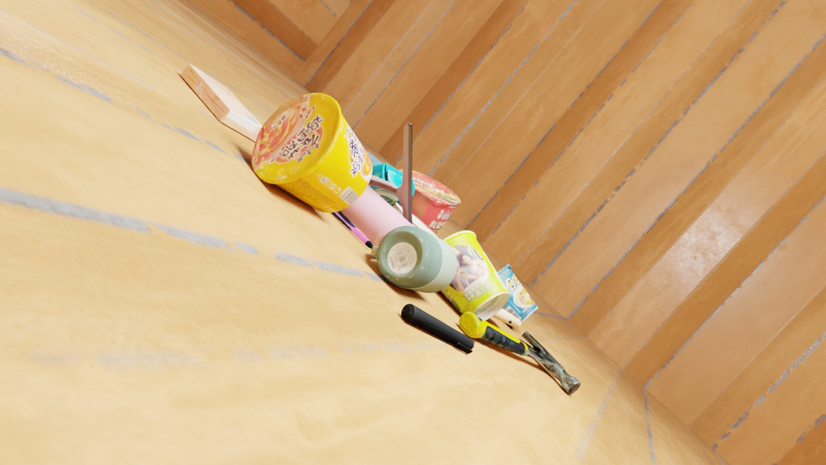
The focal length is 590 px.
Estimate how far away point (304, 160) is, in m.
0.738
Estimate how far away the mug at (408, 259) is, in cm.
81.0
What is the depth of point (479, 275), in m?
0.907
